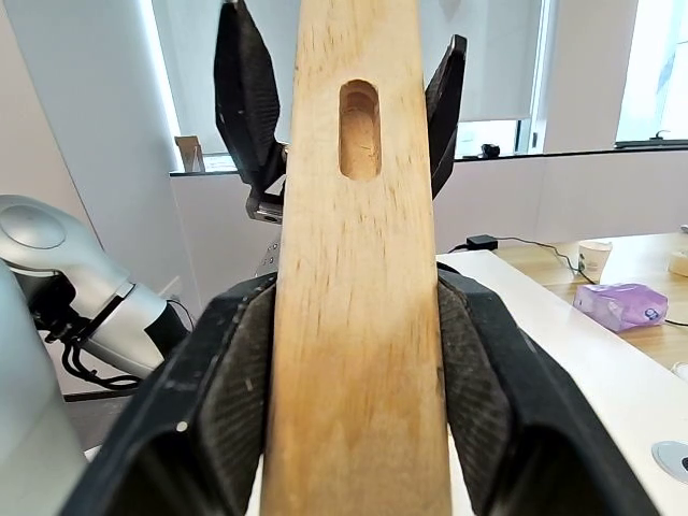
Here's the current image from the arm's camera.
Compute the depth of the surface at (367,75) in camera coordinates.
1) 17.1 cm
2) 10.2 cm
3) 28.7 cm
2

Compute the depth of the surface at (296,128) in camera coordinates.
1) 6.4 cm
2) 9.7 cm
2

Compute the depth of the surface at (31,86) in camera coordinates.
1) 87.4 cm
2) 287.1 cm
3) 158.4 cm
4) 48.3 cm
1

